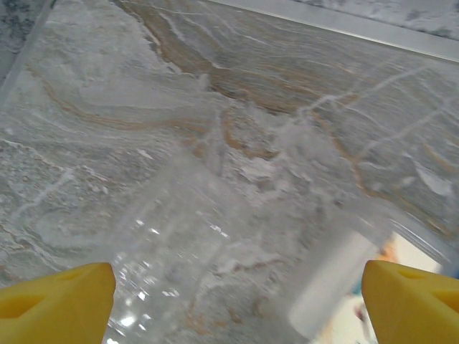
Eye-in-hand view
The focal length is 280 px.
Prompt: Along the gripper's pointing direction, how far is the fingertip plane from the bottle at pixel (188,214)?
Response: 9.9cm or so.

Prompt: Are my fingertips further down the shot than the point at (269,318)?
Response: No.

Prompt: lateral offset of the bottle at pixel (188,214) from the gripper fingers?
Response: I'd say 3.4cm to the left.

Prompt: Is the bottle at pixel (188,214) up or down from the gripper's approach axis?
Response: Move down.

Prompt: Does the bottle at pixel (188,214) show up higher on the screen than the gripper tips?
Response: Yes.

